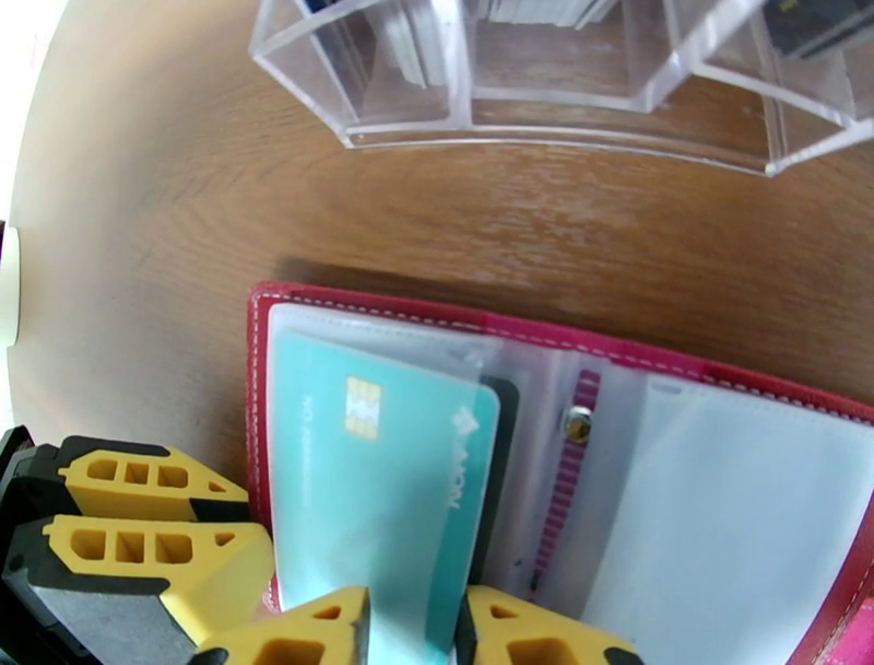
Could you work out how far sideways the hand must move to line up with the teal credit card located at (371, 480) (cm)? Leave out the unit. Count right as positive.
-1.5

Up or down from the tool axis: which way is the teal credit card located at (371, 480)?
up

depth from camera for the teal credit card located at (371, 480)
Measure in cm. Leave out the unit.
9.1

